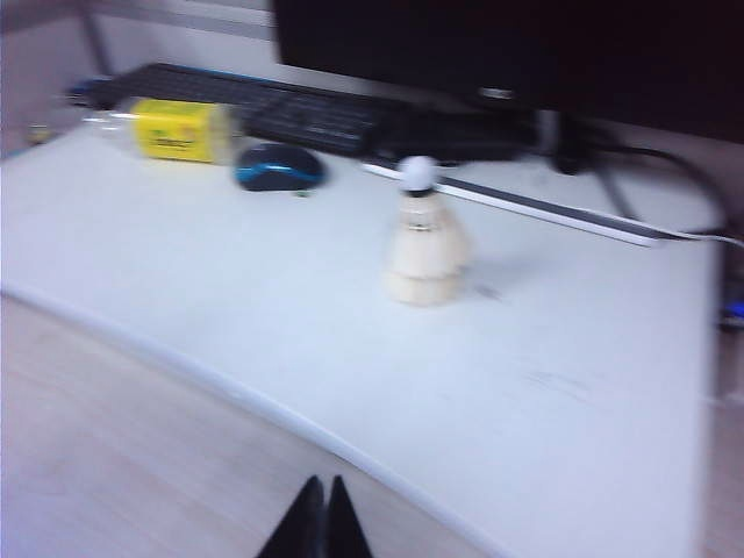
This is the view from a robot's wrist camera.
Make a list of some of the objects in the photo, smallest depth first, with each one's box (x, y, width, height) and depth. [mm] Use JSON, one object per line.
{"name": "white shuttlecock", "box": [385, 157, 85, 149], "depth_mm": 385}
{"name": "black monitor", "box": [274, 0, 470, 142], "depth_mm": 425}
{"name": "black cable", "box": [588, 155, 53, 66], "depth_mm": 518}
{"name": "black cable", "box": [589, 143, 152, 90], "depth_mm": 526}
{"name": "black computer mouse", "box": [235, 143, 89, 48], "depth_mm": 537}
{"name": "bottle with yellow label", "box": [87, 98, 152, 66], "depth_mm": 576}
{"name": "black keyboard", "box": [76, 64, 333, 92], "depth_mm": 617}
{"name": "black cable", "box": [73, 0, 41, 76], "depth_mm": 875}

